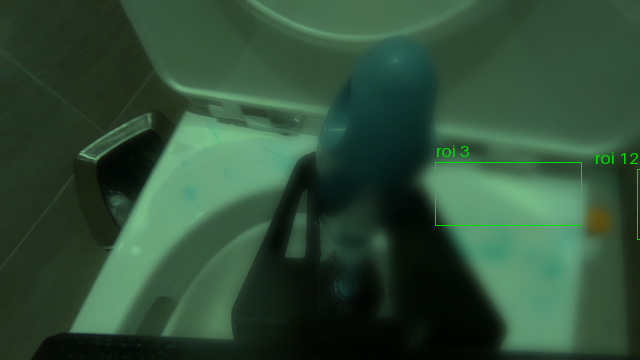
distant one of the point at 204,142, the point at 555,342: point at 204,142
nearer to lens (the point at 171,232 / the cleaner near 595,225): point at 171,232
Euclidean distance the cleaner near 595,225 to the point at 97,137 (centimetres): 78.1
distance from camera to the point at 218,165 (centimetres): 32.8
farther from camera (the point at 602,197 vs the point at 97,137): point at 602,197
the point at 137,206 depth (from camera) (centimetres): 31.9
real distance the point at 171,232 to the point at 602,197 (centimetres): 86.6
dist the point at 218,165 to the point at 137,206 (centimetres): 9.0
